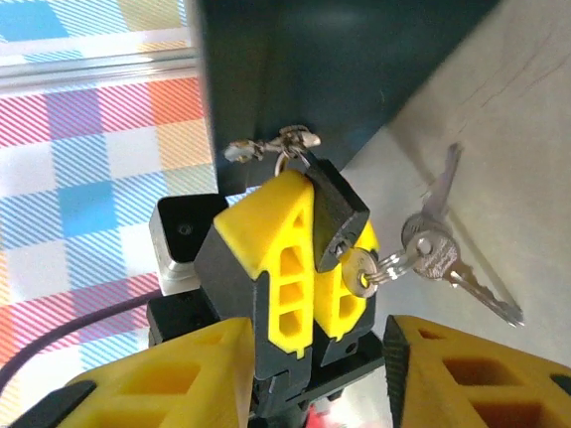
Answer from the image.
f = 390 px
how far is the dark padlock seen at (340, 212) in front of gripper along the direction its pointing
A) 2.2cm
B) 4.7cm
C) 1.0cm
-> B
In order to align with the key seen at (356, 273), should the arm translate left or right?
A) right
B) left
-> A
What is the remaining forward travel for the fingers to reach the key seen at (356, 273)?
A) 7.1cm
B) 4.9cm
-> B
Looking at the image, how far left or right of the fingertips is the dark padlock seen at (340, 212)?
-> 0.7cm right
